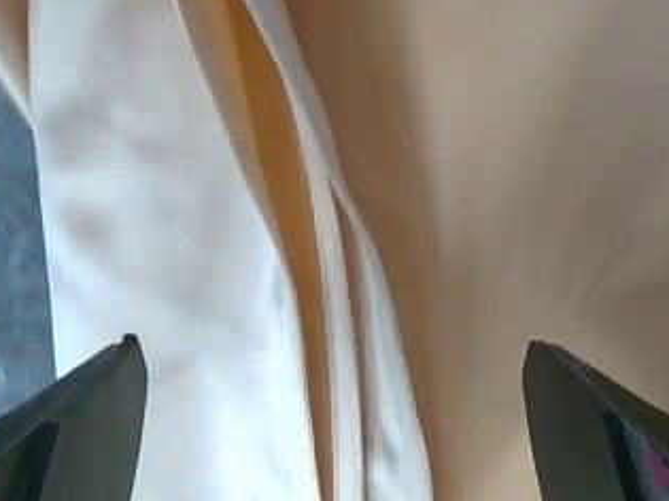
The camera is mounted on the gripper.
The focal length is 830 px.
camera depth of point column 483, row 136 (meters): 0.159
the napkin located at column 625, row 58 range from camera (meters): 0.147
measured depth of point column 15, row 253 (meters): 0.214
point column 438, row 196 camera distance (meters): 0.165
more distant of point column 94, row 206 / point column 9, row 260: point column 9, row 260
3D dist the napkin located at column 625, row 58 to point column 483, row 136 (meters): 0.029
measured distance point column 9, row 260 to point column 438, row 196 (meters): 0.117
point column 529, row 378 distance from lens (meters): 0.148
